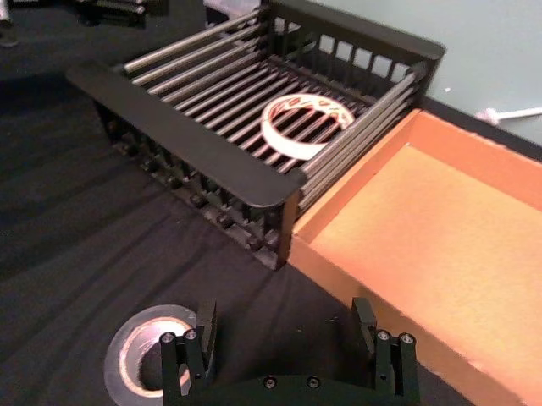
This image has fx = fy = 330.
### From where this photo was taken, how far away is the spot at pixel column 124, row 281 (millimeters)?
Depth: 242 millimeters.

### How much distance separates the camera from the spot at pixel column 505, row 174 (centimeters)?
30.2 centimeters.

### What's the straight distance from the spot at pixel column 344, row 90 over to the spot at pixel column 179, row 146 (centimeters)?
I'd say 24.5 centimeters.

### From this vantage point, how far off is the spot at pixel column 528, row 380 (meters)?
It's about 0.207 meters away.

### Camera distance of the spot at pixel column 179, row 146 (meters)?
Roughly 0.207 meters from the viewpoint.

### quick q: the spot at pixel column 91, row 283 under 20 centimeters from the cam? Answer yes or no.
No.

